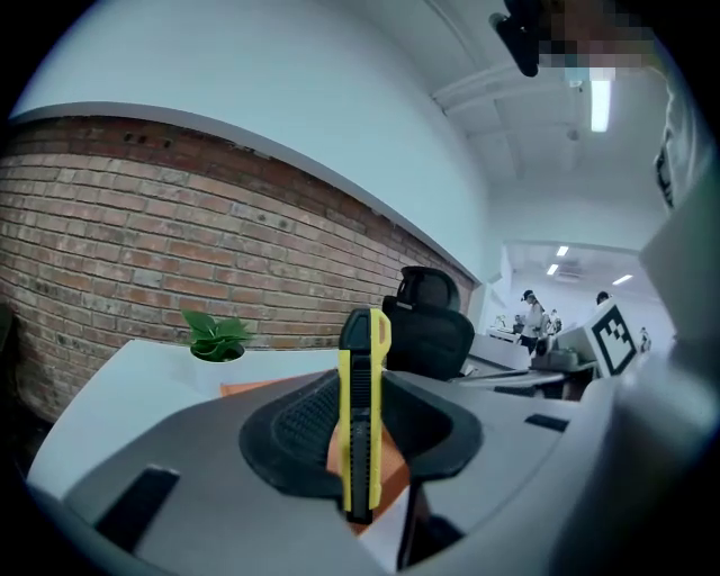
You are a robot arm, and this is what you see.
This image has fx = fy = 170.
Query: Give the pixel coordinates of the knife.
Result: (360, 416)
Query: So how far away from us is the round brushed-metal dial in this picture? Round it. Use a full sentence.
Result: This image doesn't seem to have a round brushed-metal dial in it.
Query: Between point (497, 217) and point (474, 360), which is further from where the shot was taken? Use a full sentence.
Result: Comparing point (497, 217) and point (474, 360), the more distant object is point (497, 217).
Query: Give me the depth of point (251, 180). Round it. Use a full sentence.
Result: The distance from the camera to point (251, 180) comes out to 0.52 m.
